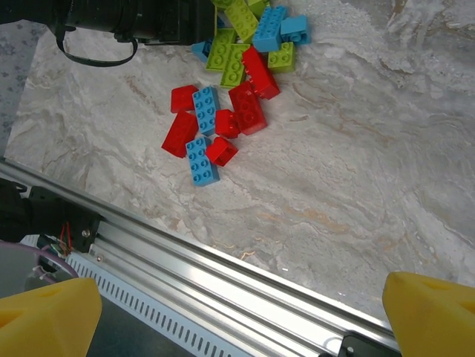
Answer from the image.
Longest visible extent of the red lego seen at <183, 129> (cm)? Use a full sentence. The overall length of the red lego seen at <183, 129> works out to 6.2 cm.
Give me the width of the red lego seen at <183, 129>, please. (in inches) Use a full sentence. The span of the red lego seen at <183, 129> from edge to edge is 1.5 in.
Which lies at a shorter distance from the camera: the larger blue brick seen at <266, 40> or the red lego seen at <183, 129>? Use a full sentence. Looking at the larger blue brick seen at <266, 40> and the red lego seen at <183, 129>, what sits nearer the lens is the larger blue brick.
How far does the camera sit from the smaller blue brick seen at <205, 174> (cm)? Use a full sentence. The distance between the lens and the smaller blue brick seen at <205, 174> is 39.4 cm.
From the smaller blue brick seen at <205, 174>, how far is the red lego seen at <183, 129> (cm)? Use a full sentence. Measured in 3D, the distance from the smaller blue brick seen at <205, 174> to the red lego seen at <183, 129> is 7.7 cm.
